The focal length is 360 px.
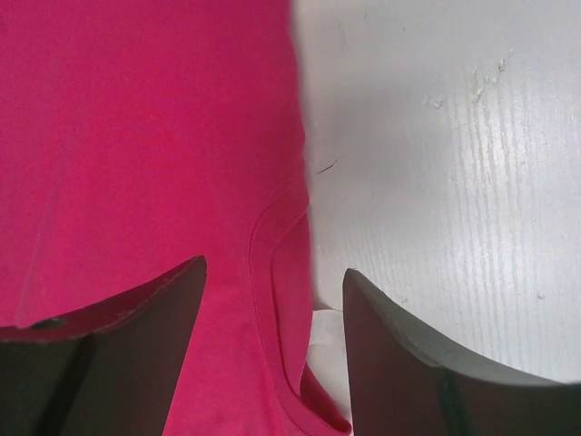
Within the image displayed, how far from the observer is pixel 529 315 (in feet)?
0.625

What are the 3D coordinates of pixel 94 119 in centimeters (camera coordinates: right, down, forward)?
(-13.1, -6.9, 23.3)

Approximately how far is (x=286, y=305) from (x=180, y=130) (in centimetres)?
12.9

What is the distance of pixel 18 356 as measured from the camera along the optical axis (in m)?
0.048

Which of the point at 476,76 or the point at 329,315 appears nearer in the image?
the point at 476,76

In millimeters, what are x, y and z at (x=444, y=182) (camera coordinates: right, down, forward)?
(79, -21, 183)

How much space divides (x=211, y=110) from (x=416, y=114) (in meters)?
0.114

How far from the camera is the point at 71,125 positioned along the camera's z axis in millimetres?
243

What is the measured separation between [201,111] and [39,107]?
133 mm

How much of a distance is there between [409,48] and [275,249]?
0.434 ft

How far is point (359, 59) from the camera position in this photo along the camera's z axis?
0.176 metres

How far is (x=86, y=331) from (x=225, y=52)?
0.556ft

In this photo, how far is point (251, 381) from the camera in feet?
0.877

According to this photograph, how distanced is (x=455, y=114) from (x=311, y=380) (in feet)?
0.631

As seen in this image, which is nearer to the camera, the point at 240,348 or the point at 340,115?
the point at 340,115

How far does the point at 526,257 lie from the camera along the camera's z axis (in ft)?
0.596

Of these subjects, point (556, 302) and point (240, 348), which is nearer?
point (556, 302)

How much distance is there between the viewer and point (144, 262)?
26.3 centimetres

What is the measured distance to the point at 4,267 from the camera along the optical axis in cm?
31.8

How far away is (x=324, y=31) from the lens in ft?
0.581

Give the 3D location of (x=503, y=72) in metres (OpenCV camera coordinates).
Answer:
(0.097, -0.069, 0.160)
